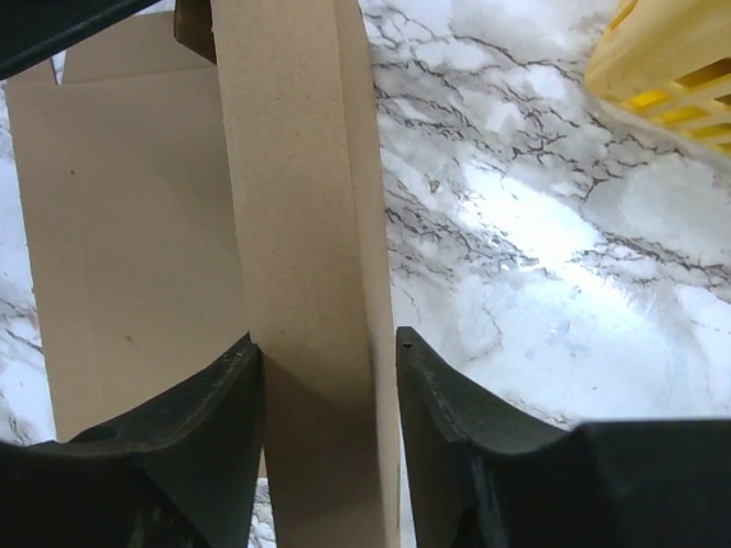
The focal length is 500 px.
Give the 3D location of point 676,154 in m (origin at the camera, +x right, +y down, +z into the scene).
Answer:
(0.150, -0.058, 0.243)

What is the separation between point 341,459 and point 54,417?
0.23 metres

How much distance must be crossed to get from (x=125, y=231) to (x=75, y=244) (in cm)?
3.0

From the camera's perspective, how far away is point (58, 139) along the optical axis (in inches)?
9.98

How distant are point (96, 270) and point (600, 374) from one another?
0.884 feet

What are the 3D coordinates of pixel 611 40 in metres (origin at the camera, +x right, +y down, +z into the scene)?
(0.096, -0.092, 0.196)

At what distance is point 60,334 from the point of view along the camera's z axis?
0.27 meters

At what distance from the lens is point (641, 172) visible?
0.803 feet

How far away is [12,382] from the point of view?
10.96 inches

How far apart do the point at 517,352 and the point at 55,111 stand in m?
0.27

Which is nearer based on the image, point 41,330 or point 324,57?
point 324,57

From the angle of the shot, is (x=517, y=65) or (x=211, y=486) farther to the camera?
(x=517, y=65)

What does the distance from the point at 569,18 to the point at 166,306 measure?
244 millimetres

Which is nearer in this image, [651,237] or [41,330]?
[651,237]

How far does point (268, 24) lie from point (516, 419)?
0.10 meters

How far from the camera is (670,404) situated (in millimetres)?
260

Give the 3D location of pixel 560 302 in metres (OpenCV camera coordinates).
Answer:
(0.099, 0.015, 0.256)

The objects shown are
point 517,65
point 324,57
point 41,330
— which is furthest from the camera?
point 41,330

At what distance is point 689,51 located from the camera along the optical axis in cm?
14.2

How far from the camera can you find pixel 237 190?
117 mm

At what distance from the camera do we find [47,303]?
26.7cm

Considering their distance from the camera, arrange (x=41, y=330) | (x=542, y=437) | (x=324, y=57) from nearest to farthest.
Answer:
(x=542, y=437)
(x=324, y=57)
(x=41, y=330)

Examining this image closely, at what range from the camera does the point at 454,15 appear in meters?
0.24
